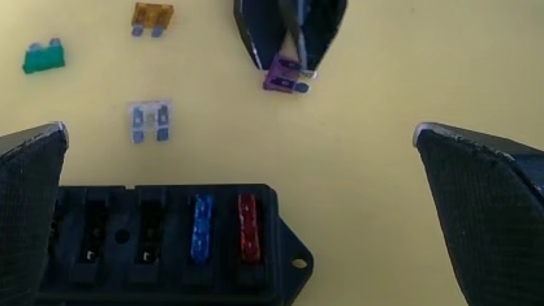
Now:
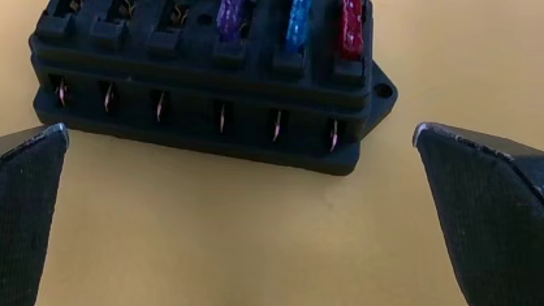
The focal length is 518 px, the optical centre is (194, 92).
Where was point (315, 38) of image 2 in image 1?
[223, 237]
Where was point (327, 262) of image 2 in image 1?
out of view
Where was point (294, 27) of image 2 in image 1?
[198, 243]
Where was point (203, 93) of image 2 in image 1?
out of view
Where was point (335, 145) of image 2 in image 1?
out of view
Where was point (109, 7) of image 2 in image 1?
hidden
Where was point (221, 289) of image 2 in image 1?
out of view
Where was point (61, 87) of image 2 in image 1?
out of view
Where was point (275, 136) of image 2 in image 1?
out of view
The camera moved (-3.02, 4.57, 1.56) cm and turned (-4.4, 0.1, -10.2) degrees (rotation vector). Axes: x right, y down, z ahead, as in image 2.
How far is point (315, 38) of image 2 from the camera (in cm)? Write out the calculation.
In image 1: (223, 237)
Lens distortion: small
Without the rotation = (223, 237) rotated by (4.4, -0.1, 10.2) degrees = (199, 198)
Shift in y = 198 − 38 = 160 px
Pixels from centre = 198 − 92 = 106 px
Depth = (focal length × move down − pixels from centre × move ahead) ÷ shift = (518 × 4.57 − 106 × 1.56) ÷ 160 = (2367.26 − 165.36) ÷ 160 = 2201.9 ÷ 160 = 13.8 cm
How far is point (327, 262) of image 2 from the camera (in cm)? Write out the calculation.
In image 1: out of view, so can't triangulate
Estimated depth ≈ 12.8 cm
